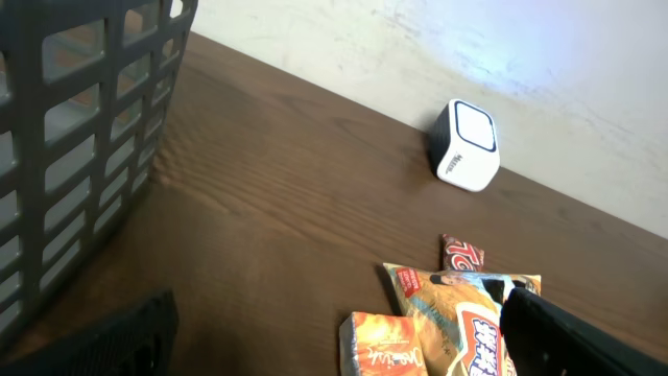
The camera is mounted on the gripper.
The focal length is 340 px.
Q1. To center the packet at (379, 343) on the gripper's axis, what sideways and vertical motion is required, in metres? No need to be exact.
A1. Aligning the claw with the packet at (379, 343) in the end effector's frame takes 0.03 m right and 0.12 m down.

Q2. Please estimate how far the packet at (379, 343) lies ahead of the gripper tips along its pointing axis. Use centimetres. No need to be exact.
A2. Roughly 9 cm.

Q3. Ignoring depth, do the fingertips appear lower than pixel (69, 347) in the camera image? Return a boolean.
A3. False.

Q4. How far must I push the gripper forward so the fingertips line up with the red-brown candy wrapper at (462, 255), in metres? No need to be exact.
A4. Roughly 0.23 m ahead of the tips.

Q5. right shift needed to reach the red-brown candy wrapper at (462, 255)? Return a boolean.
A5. True

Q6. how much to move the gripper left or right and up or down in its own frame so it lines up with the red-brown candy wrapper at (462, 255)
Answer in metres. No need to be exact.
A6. The gripper should go 0.14 m right and 0.16 m down.

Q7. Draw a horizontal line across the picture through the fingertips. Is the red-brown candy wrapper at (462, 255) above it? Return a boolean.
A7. True.

